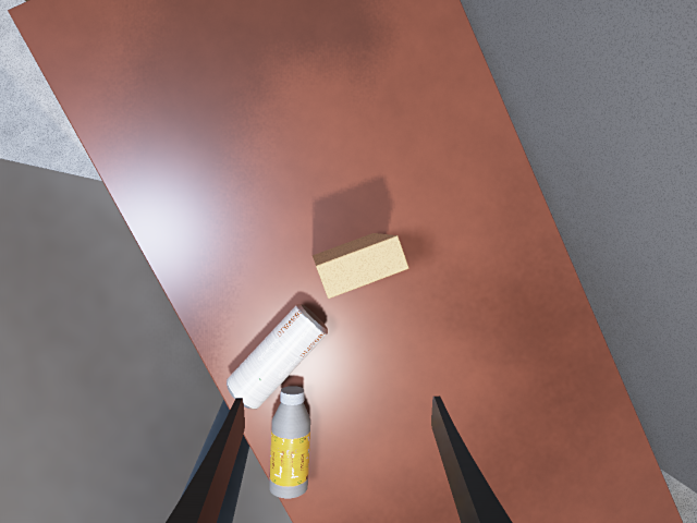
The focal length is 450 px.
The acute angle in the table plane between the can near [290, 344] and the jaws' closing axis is 47°.
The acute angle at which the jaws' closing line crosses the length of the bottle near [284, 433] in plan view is 87°.
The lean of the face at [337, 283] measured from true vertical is 90°.
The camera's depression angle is 82°.
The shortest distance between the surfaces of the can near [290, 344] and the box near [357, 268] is 4 cm.
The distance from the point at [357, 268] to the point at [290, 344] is 15 cm.
